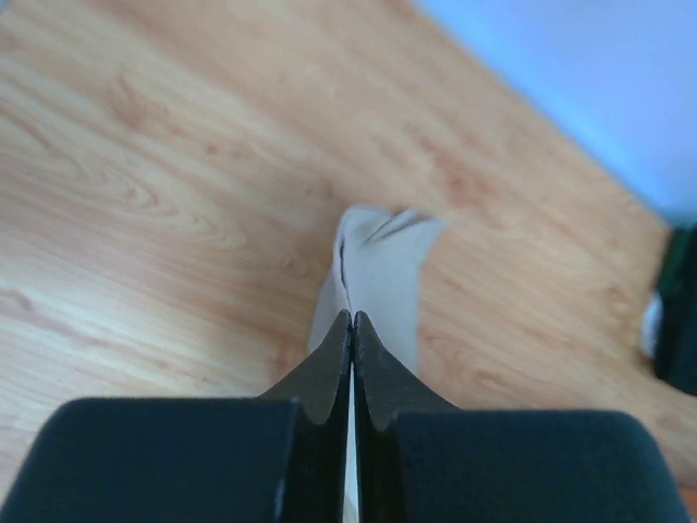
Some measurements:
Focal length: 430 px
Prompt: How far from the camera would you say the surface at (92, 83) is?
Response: 33.7 centimetres

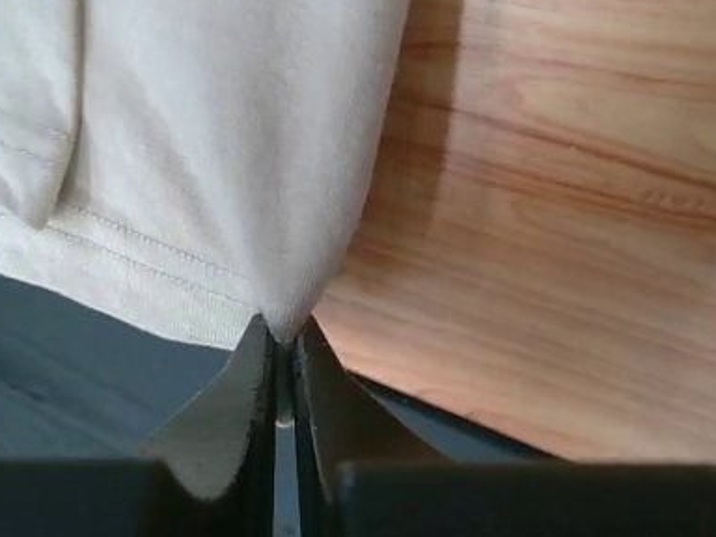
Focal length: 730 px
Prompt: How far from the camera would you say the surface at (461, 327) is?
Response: 15.2 centimetres

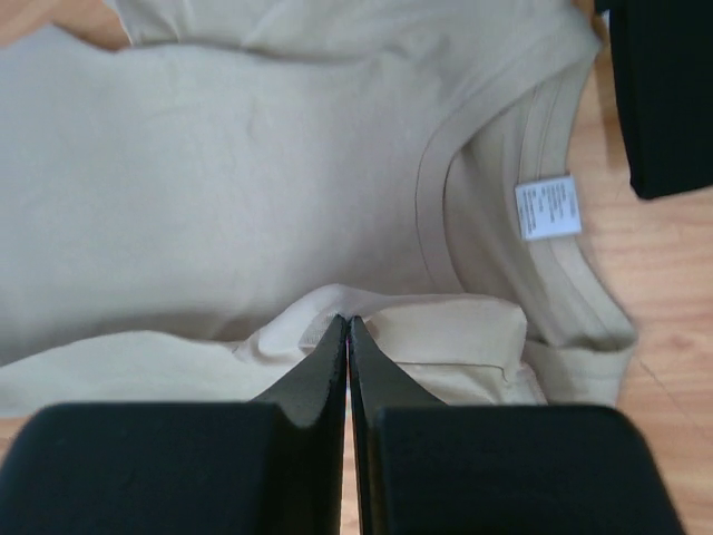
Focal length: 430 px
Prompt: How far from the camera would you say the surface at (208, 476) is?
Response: 3.1 centimetres

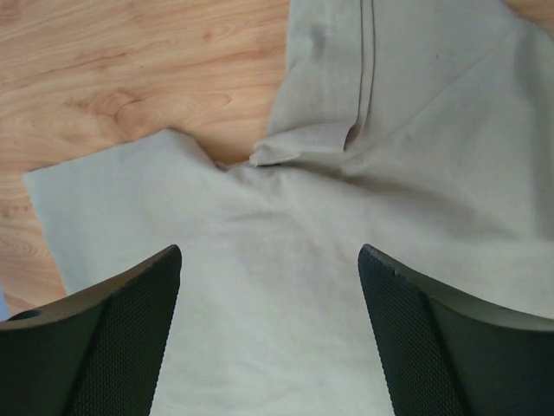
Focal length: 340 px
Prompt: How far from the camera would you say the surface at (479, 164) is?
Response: 20.2 centimetres

